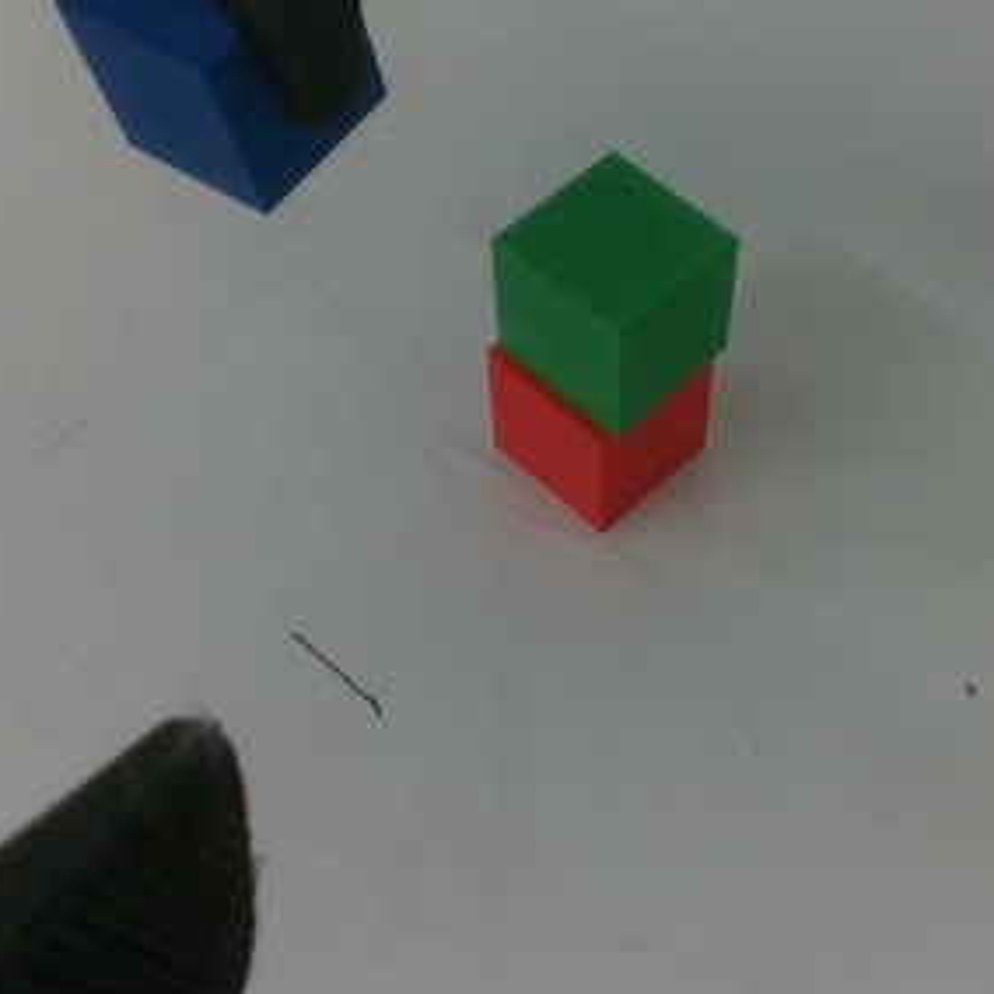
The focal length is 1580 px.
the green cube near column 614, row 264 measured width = 6.7 cm.
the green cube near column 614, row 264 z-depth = 43.5 cm.
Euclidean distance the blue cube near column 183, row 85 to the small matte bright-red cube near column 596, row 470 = 18.2 cm.
